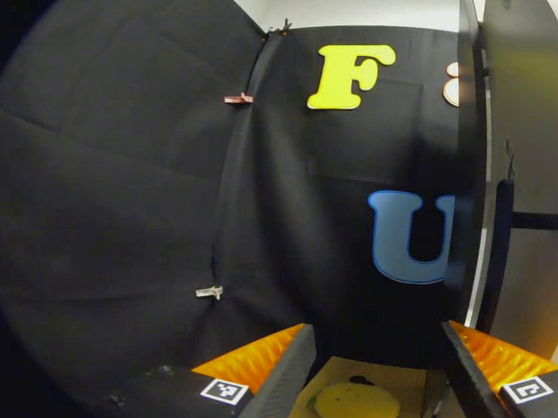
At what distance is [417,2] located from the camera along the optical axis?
706mm

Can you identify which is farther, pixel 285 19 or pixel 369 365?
pixel 285 19

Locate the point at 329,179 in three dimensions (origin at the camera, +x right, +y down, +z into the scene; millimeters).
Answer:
(154, -103, 823)

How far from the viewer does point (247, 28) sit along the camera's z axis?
827 mm

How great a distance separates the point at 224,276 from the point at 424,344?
0.71 meters

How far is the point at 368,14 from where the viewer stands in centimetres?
79.1

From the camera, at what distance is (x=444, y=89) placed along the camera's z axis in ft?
2.19

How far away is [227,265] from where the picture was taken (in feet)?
2.99

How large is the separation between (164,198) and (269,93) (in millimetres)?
547

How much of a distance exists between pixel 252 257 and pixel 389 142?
0.61 meters

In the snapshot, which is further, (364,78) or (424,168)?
(364,78)

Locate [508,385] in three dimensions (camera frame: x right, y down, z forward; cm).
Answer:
(6.5, 7.0, 4.7)

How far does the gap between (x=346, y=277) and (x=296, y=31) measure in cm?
108.8

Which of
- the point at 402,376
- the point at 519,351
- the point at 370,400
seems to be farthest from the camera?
the point at 402,376

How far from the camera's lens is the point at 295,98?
2.885ft

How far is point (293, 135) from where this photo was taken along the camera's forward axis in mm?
874

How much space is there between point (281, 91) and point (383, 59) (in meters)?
0.38

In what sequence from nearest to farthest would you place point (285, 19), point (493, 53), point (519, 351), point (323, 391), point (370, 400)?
point (519, 351) → point (493, 53) → point (370, 400) → point (323, 391) → point (285, 19)

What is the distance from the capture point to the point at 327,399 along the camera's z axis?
0.50m

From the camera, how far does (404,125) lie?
0.73 metres

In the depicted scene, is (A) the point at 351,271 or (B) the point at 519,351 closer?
(B) the point at 519,351

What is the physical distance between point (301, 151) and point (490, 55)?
2.187ft

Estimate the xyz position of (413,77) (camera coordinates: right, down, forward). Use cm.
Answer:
(40.6, -49.9, 71.5)
